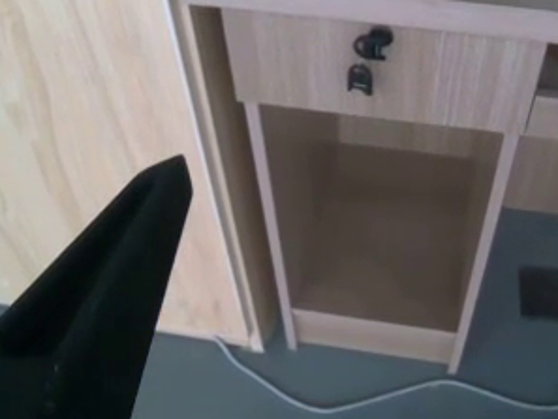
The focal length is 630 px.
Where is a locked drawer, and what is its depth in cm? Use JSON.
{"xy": [318, 64], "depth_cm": 57.8}
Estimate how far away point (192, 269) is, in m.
0.841
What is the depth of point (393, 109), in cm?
61.0
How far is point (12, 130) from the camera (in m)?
0.690
